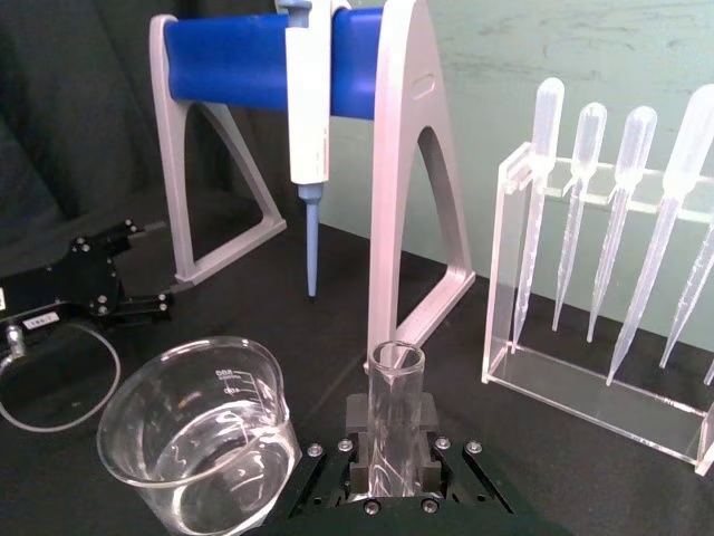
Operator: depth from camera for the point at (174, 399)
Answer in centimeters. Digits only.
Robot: 27.1
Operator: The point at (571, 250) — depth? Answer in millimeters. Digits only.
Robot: 285
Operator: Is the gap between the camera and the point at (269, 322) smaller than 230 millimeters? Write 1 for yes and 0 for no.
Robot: 0
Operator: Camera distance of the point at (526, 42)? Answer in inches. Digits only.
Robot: 24.2
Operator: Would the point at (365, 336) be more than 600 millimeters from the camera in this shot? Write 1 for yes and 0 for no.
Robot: 0
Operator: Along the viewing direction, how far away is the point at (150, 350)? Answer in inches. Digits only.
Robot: 17.9
